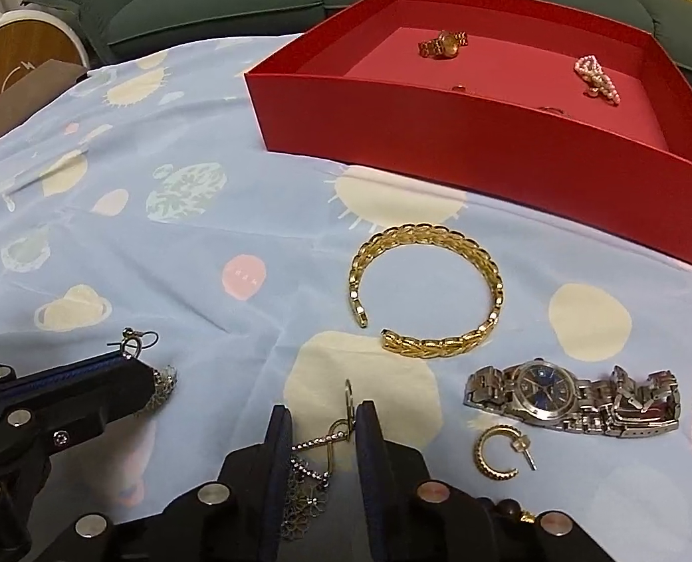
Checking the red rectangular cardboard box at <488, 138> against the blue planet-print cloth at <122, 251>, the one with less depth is the red rectangular cardboard box.
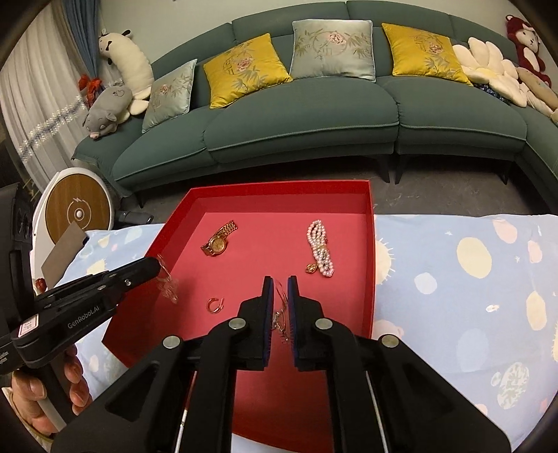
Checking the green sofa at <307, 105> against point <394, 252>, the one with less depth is point <394, 252>.
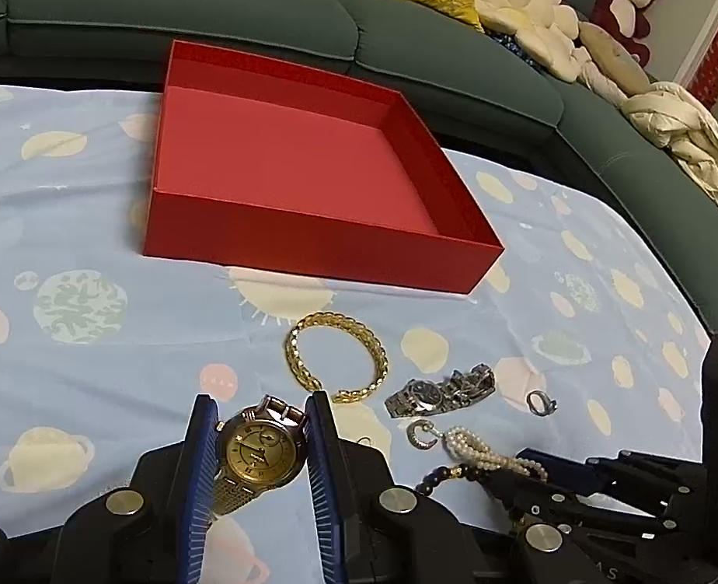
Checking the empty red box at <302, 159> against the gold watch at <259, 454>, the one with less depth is the gold watch.
